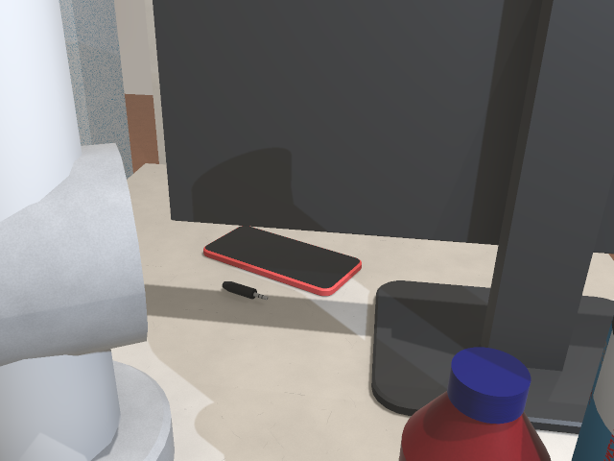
depth of the plug near <242, 290>
[a] 20.7 inches
[b] 9.6 inches
[a] 20.7 inches
What's the z-distance of the phone near <284, 259> from the camera?
[a] 15.2 inches
[b] 10.1 inches
[c] 6.7 inches
[d] 22.7 inches
[d] 22.7 inches
What depth does the camera see pixel <87, 442> at?
[a] 12.1 inches
[b] 6.9 inches
[a] 12.1 inches
How far back from pixel <129, 459> is pixel <490, 172> along the optical axis?
[a] 1.6 inches
[b] 3.4 inches
[b] 3.4 inches
Tell me the distance between the camera and pixel <590, 340>.
[a] 9.9 inches
[b] 18.3 inches
[b] 18.3 inches
I'd like to know the distance between the phone near <284, 259> and the plug near <242, 290>.
[a] 2.7 inches
[b] 7.0 inches
[c] 1.7 inches
[d] 4.4 inches
[a] 2.7 inches
Measure how far pixel <87, 442> and pixel <490, 172> are from each other.
[a] 11.7 inches
[b] 5.9 inches
[a] 11.7 inches
